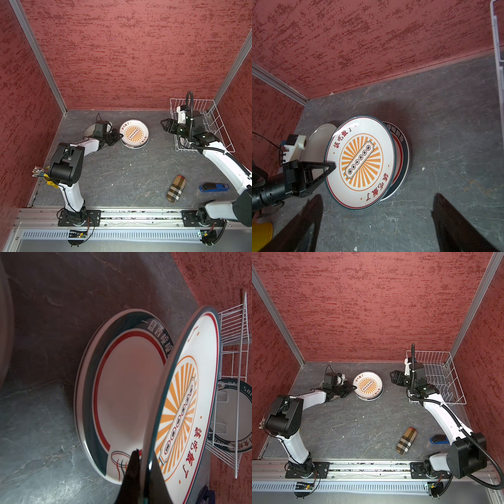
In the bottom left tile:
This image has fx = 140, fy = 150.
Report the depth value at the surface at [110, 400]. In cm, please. Roughly 16.4 cm from the viewpoint.
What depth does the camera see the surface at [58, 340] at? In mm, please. Looks like 137 mm.
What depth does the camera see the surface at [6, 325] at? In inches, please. Somewhere near 3.7 in.
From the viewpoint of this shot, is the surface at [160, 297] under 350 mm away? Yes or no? Yes
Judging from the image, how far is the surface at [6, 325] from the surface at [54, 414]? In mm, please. Roughly 74 mm.
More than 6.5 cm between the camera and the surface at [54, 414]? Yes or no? Yes
